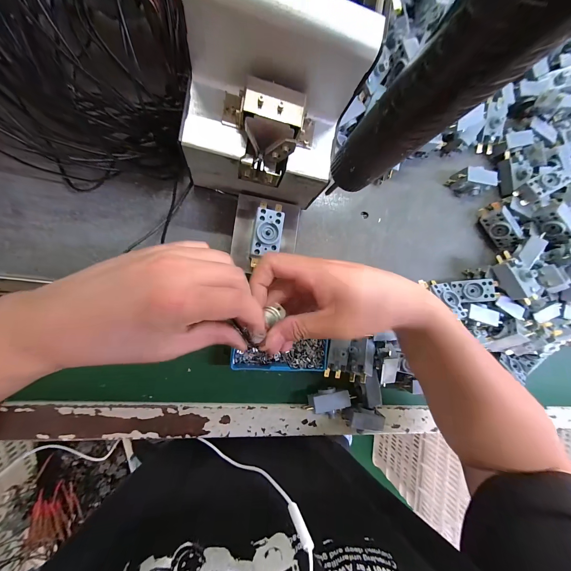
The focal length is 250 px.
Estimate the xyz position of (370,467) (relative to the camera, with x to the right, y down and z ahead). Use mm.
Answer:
(350, 746, 1038)

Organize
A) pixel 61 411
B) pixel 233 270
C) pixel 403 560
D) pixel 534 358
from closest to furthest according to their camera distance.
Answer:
1. pixel 233 270
2. pixel 403 560
3. pixel 61 411
4. pixel 534 358

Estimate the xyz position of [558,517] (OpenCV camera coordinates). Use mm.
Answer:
(189, 161, 175)

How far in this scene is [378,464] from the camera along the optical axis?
3.363 feet

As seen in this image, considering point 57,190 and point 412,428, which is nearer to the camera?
point 57,190

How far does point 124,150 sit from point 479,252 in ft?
1.435

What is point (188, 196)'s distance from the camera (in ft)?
0.884

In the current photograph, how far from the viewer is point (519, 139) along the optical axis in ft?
1.119

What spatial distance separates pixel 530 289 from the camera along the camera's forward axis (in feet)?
0.969

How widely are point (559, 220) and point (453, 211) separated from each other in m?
0.117

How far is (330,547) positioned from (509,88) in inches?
21.93

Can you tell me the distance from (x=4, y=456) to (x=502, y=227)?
3.688 feet

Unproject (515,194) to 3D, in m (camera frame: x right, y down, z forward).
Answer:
(0.301, -0.119, 0.331)

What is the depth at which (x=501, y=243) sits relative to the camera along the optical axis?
0.337m

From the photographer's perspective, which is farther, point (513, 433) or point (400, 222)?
point (400, 222)

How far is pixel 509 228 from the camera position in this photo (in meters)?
0.325

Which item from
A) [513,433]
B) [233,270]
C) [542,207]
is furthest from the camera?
[542,207]

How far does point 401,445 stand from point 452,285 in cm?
87.8

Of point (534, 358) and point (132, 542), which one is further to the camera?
point (534, 358)

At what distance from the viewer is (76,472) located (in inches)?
25.88

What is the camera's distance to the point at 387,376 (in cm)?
31.5

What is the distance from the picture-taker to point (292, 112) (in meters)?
0.188

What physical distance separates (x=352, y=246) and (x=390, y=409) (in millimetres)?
230
